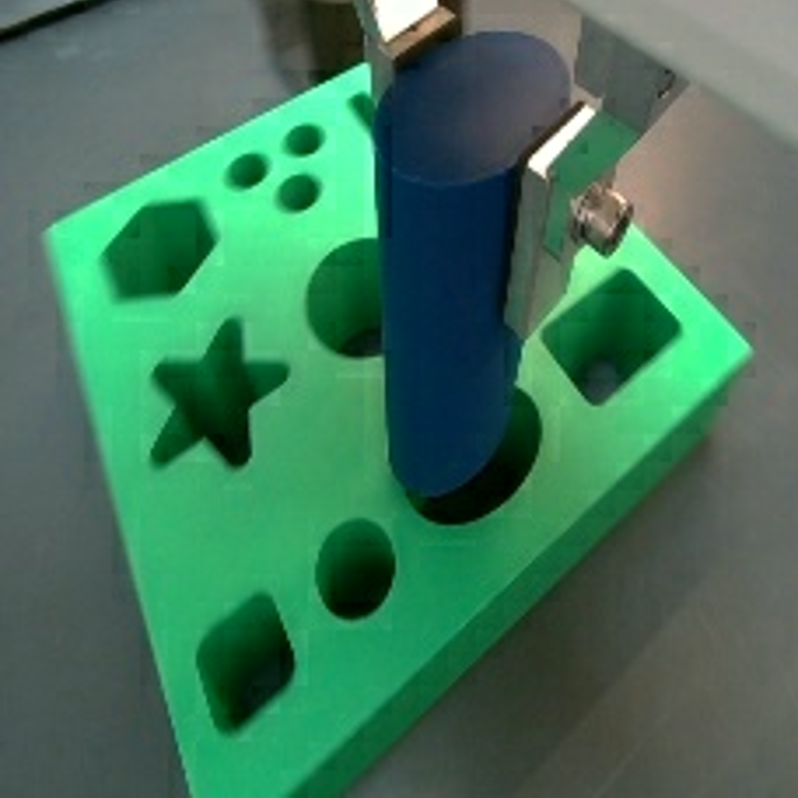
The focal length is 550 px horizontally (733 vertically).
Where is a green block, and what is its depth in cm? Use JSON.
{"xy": [222, 306], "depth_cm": 23.7}
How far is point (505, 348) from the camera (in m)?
0.149
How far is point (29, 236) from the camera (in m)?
0.332
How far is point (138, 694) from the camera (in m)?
0.212
